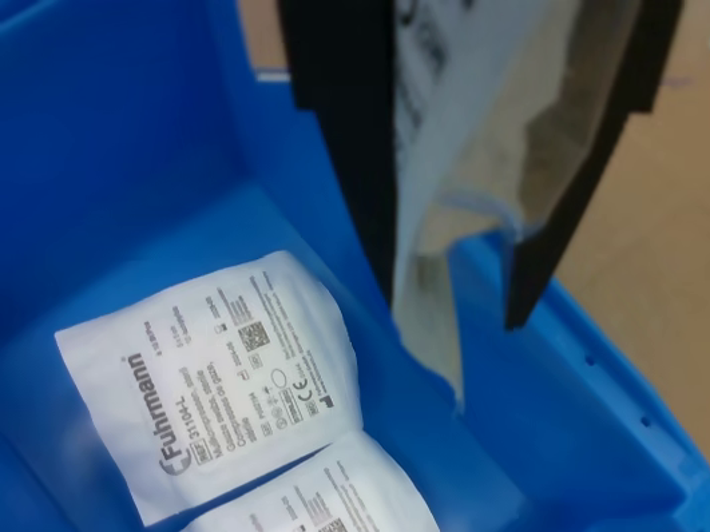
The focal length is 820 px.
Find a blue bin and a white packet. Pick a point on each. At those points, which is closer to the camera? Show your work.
Blue bin: at (155, 167), depth ≈ 30.6 cm
White packet: at (215, 381), depth ≈ 26.7 cm
Compare the depths: 26.7 < 30.6
Closer: white packet
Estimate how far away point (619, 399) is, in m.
0.206
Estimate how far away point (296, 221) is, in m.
0.327
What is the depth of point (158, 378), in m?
0.264
